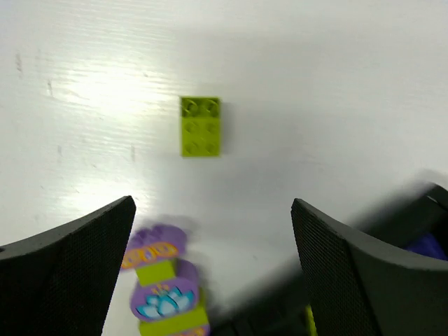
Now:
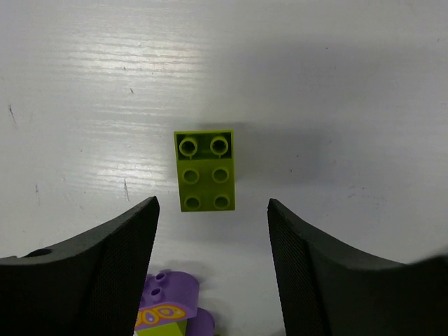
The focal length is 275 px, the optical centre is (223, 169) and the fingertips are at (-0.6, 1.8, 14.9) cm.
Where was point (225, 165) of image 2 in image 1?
[214, 121]
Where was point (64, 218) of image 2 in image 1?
[78, 175]
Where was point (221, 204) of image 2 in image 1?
[210, 149]
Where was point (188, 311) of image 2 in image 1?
[179, 250]
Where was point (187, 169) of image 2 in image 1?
[189, 122]
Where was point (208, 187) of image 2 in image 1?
[202, 136]
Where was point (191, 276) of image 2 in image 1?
[180, 229]
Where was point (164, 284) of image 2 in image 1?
[158, 232]
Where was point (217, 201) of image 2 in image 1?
[208, 147]
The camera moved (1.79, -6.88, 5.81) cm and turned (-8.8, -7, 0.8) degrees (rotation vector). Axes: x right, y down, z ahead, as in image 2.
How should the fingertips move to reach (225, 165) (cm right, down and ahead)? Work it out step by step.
Same point in image 1: (214, 121)
Lens distortion: small
With the camera's turn undone = (214, 121) rotated by (8.8, 7, -0.8) degrees = (247, 76)
Shift in y = 76 - 165 = -89 px
Pixels from centre = 76 - 169 = -93 px
Depth = (focal length * move down - pixels from centre * move ahead) / shift = (275 * (-6.88) - (-93) * 5.81) / (-89) = (-1892 - (-540.33)) / (-89) = -1351.67 / (-89) = 15.2 cm
Right of the camera = (x - centre x) * depth / focal length = (225 - 223) * 15.2 / 275 = 0.1 cm
Down from the camera = (y - centre y) * depth / focal length = (165 - 169) * 15.2 / 275 = -0.2 cm
From the fingertips = (right, down, depth) - fingertips = (0.1, -0.2, 15.2) - (-0.6, 1.8, 14.9) = (0.7, -2.0, 0.3) cm
Between the fingers? no
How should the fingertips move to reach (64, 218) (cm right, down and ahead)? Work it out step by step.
Same point in image 1: (78, 175)
Lens distortion: small
With the camera's turn undone = (78, 175) rotated by (8.8, 7, -0.8) degrees = (117, 135)
Shift in y = 135 - 218 = -83 px
Pixels from centre = 135 - 169 = -34 px
Depth = (focal length * move down - pixels from centre * move ahead) / shift = (275 * (-6.88) - (-34) * 5.81) / (-83) = (-1892 - (-197.54)) / (-83) = -1694.46 / (-83) = 20.4 cm
Right of the camera = (x - centre x) * depth / focal length = (64 - 223) * 20.4 / 275 = -11.8 cm
Down from the camera = (y - centre y) * depth / focal length = (218 - 169) * 20.4 / 275 = 3.6 cm
From the fingertips = (right, down, depth) - fingertips = (-11.8, 3.6, 20.4) - (-0.6, 1.8, 14.9) = (-11.2, 1.8, 5.5) cm
Between the fingers? no
